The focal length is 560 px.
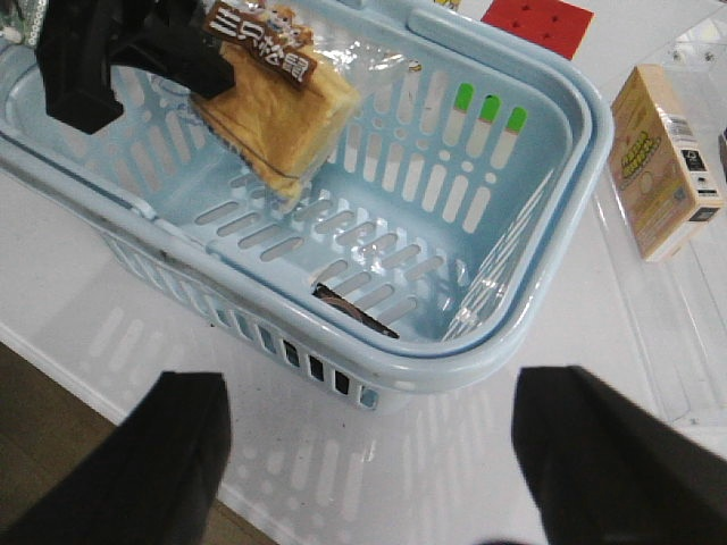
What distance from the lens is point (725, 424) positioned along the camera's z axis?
0.424 meters

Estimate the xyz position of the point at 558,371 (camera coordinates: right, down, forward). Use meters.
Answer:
(0.034, 0.019, 0.097)

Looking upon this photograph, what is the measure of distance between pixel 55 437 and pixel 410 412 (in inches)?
38.31

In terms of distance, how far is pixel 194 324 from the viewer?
16.92 inches

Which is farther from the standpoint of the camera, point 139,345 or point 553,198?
point 139,345

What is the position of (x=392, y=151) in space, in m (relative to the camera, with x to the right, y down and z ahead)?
(0.026, -0.085, 0.439)

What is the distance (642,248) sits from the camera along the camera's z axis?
0.487 metres

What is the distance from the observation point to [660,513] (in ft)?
0.228

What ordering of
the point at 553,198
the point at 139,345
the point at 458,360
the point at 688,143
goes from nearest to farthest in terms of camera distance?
1. the point at 458,360
2. the point at 553,198
3. the point at 139,345
4. the point at 688,143

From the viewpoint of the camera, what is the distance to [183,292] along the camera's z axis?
1.316ft

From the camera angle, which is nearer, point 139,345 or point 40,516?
point 40,516

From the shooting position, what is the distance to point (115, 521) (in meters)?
0.068

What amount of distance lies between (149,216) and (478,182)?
24.4 cm

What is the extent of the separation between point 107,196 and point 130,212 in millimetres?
17

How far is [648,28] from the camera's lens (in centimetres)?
66.6

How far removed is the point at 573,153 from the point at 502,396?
0.199 m

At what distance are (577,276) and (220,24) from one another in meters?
0.347

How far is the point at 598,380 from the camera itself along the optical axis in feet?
0.298

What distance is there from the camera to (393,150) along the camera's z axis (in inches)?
17.24

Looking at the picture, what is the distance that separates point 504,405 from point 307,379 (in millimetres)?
148

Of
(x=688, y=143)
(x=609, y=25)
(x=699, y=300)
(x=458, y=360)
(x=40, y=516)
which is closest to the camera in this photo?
(x=40, y=516)

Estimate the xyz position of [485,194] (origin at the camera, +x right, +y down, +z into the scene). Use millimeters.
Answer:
(94, -48, 420)

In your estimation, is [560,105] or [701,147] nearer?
[560,105]
